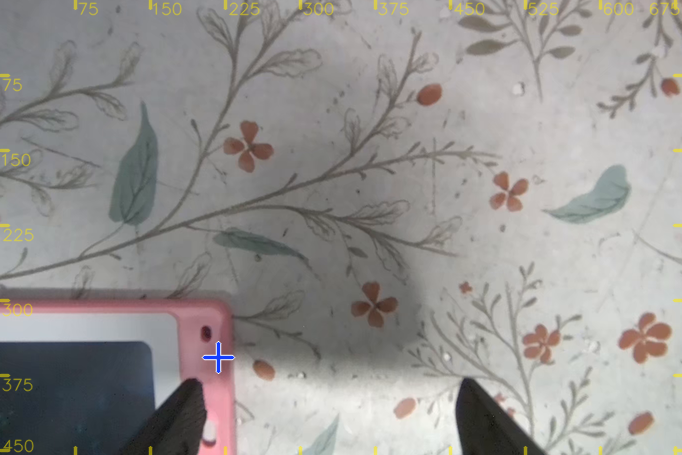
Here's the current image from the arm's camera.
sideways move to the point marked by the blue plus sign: 3.4 centimeters left
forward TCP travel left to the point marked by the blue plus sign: 1.2 centimeters
